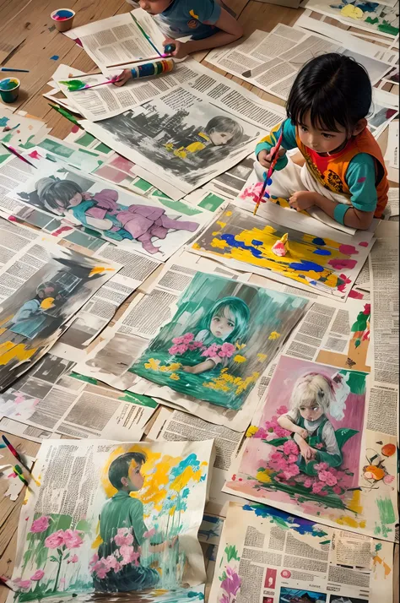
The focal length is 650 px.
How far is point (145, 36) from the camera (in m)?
2.084
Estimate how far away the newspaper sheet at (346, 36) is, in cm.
209.2
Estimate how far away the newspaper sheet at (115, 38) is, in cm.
207.4
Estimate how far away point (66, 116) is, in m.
1.863
